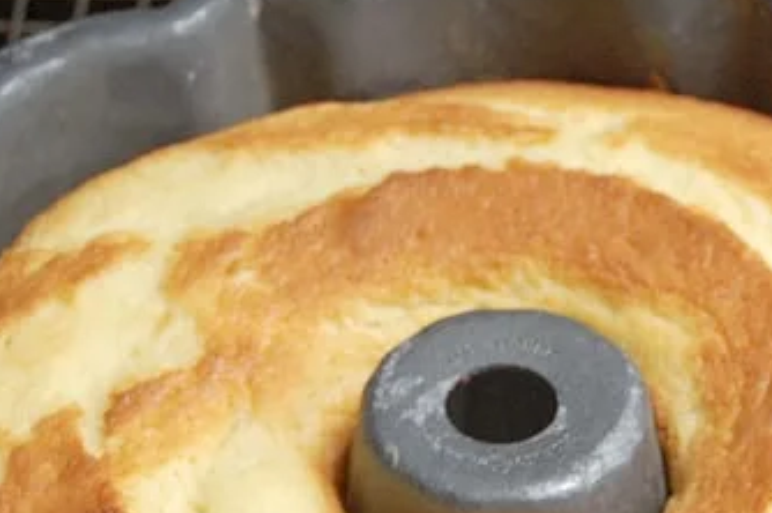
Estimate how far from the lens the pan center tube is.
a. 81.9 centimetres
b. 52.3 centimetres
b.
